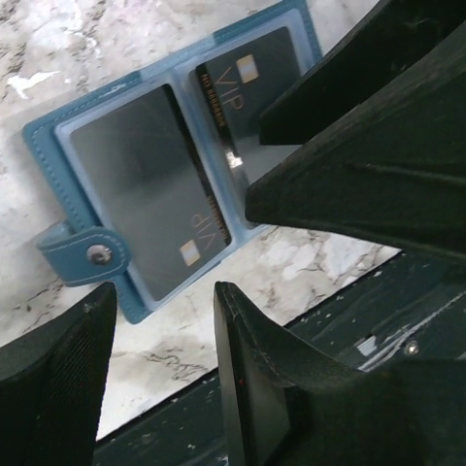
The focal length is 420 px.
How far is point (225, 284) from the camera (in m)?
0.140
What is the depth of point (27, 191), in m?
0.180
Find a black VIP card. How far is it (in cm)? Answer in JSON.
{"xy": [134, 148], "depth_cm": 18.0}
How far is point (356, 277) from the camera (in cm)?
27.9
